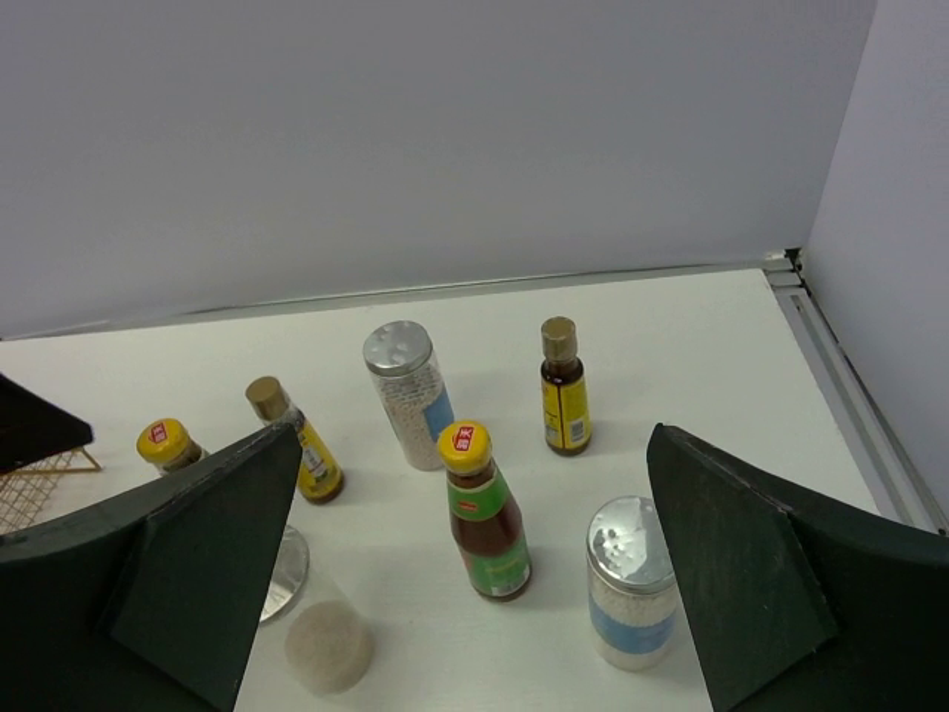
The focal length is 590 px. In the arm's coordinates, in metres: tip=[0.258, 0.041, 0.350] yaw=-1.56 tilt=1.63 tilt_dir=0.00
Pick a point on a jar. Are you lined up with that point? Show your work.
Jar: pixel (633, 579)
Spot straight below the gripper: below the picture
Gap right in the picture ≈ 0.056 m
Gap up in the picture ≈ 0.051 m
Picture right, in the arm's axes = (cos(yaw), sin(yaw)) = (cos(-1.56), sin(-1.56)) = (0.011, -1.000)
Picture up, in the arm's axes = (-sin(yaw), cos(yaw)) = (1.000, 0.011)
Move = gap right * picture right + gap up * picture up = 0.056 * (0.011, -1.000) + 0.051 * (1.000, 0.011) = (0.052, -0.055) m
Target = tip + move = (0.258, 0.041) + (0.052, -0.055) = (0.310, -0.014) m
Distance to move = sqrt(0.052^2 + (-0.055)^2) = 0.076 m
Lined up (within 0.02 m)? 0.076 >= 0.02, so no
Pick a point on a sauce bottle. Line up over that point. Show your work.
Sauce bottle: pixel (487, 511)
Spot straight below the gripper: below the picture
Gap right in the picture ≈ -0.029 m
Gap up in the picture ≈ 0.106 m
Picture right, in the arm's axes = (cos(yaw), sin(yaw)) = (cos(-1.56), sin(-1.56)) = (0.011, -1.000)
Picture up, in the arm's axes = (-sin(yaw), cos(yaw)) = (1.000, 0.011)
Move = gap right * picture right + gap up * picture up = -0.029 * (0.011, -1.000) + 0.106 * (1.000, 0.011) = (0.106, 0.030) m
Target = tip + move = (0.258, 0.041) + (0.106, 0.030) = (0.364, 0.071) m
Distance to move = sqrt(0.106^2 + 0.030^2) = 0.110 m
Lined up before moving (within 0.02 m)? 0.110 >= 0.02, so no
